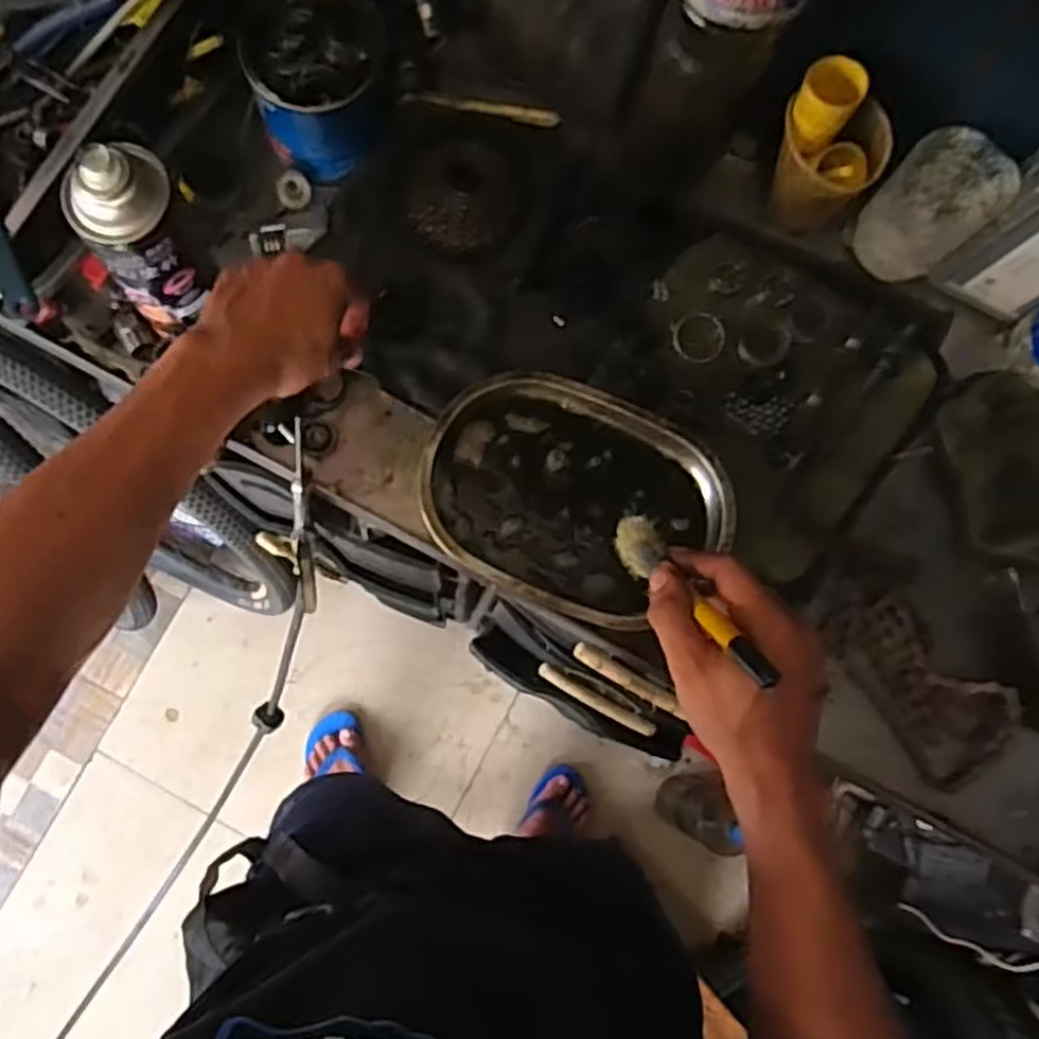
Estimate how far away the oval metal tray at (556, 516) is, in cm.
58.6
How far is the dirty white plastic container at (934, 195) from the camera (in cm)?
58.2
